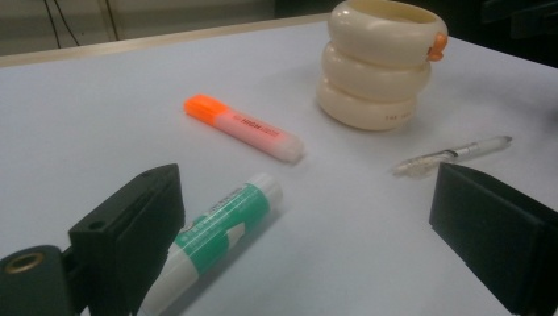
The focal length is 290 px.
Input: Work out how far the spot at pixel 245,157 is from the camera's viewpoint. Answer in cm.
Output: The camera is 23.4 cm from the spot at pixel 245,157.
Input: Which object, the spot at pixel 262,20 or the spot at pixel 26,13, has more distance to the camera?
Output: The spot at pixel 262,20 is more distant.
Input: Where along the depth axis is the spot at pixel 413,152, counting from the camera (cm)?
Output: Somewhere near 26.0 cm.
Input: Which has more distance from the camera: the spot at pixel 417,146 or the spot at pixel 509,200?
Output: The spot at pixel 417,146 is more distant.
